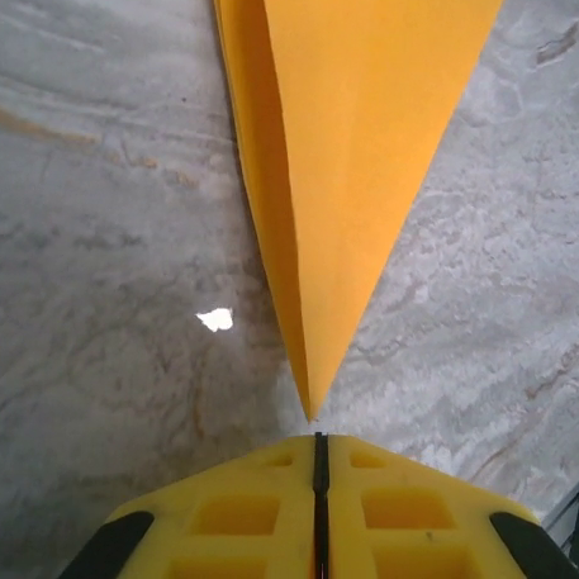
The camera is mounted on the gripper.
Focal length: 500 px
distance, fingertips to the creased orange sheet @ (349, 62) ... 0.07 metres
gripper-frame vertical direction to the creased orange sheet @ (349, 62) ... up
